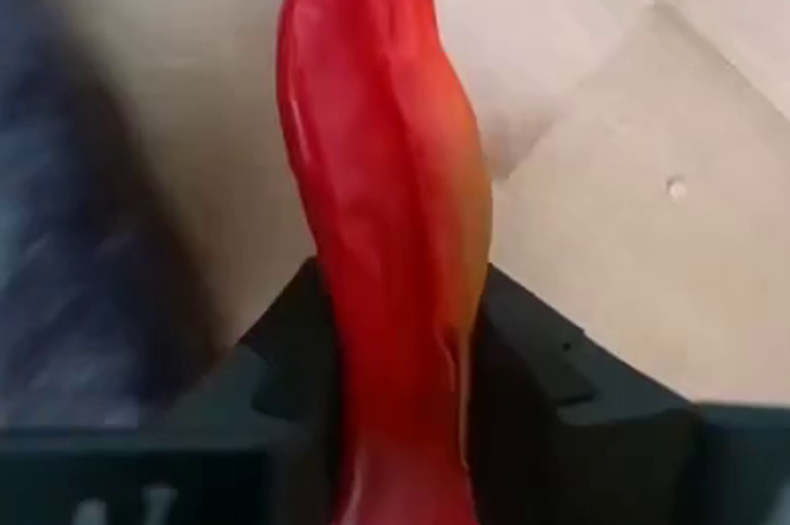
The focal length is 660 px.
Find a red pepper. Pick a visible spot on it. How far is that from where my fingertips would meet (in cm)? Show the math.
Where the fingertips would meet: at (393, 285), depth: about 10.9 cm
Red pepper: at (378, 120), depth: about 8.0 cm
Ahead = object depth - fingertip depth = 8.0 - 10.9 = -2.9 cm
Right of the fingertips: about -0.5 cm
Down from the fingertips: about -2.5 cm
Distance = sqrt(ahead^2 + right^2 + down^2) = sqrt((-2.9)^2 + (-0.5)^2 + (-2.5)^2) = 3.9 cm
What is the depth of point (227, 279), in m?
0.13
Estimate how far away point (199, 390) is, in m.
0.06
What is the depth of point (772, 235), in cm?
13.9
